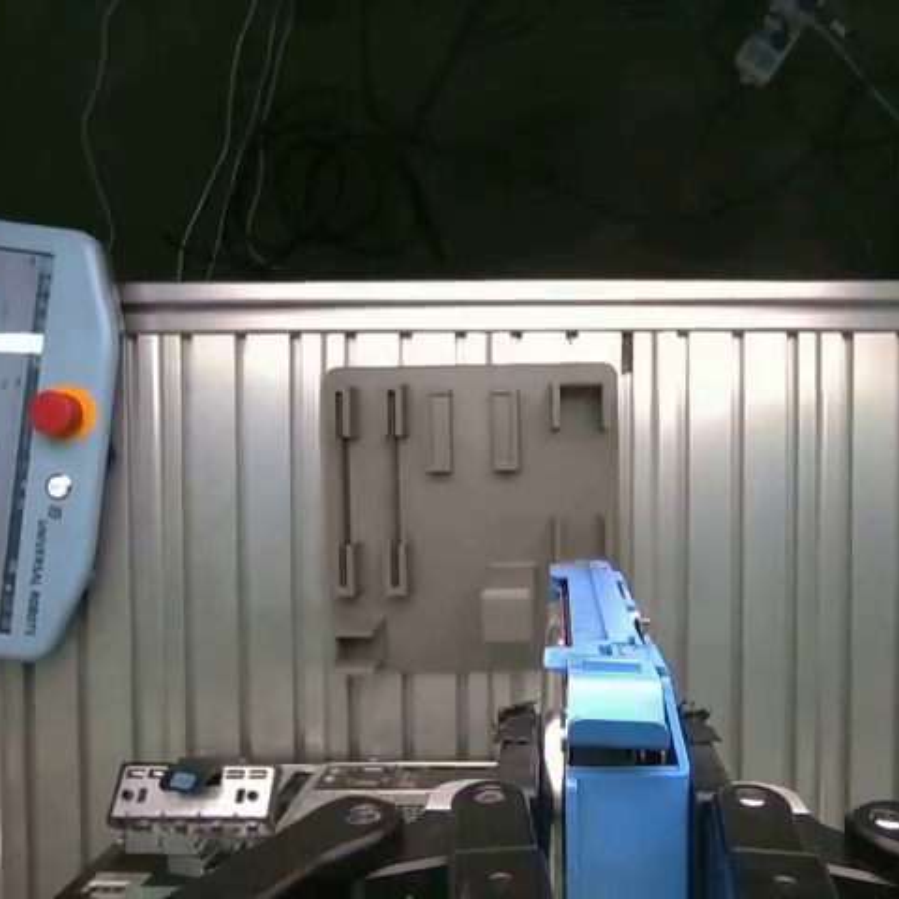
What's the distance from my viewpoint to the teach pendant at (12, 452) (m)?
Roughly 0.498 meters.
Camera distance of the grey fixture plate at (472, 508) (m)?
Depth: 0.525 meters.
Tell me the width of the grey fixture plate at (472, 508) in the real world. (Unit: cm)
Around 20.6 centimeters, I'd say.
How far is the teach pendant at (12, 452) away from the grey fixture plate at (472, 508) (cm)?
Just about 31.5 centimeters.
